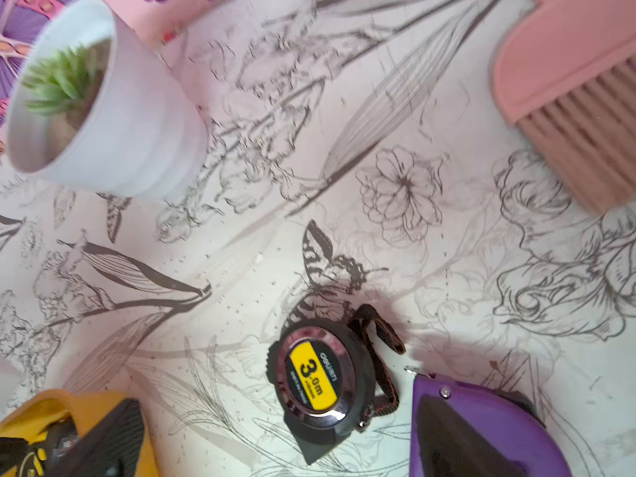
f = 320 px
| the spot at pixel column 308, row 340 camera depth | 19 centimeters |
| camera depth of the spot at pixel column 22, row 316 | 36 centimeters |
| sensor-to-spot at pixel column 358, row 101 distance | 25 centimeters |
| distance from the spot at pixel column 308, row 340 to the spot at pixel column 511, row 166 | 15 centimeters |
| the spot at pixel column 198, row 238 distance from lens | 28 centimeters |
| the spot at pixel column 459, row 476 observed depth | 8 centimeters |
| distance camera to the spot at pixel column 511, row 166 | 20 centimeters |
